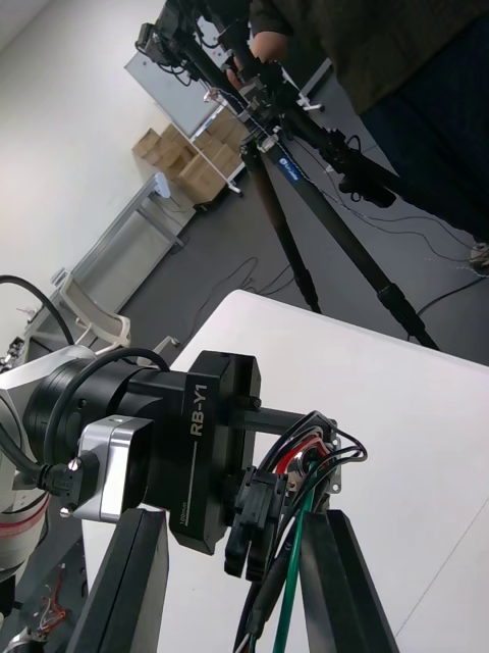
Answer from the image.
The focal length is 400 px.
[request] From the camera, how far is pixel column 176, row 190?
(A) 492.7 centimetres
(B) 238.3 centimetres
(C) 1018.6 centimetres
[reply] A
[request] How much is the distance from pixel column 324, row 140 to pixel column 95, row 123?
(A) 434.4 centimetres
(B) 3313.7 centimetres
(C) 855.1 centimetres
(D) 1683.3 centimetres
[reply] A
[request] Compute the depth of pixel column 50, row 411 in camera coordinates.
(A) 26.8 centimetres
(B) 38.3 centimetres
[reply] A
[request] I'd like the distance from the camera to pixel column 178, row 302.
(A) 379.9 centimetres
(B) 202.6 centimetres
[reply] A
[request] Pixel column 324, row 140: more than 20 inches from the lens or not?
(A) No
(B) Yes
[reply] B
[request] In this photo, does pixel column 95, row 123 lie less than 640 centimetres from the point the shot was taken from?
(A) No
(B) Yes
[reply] B
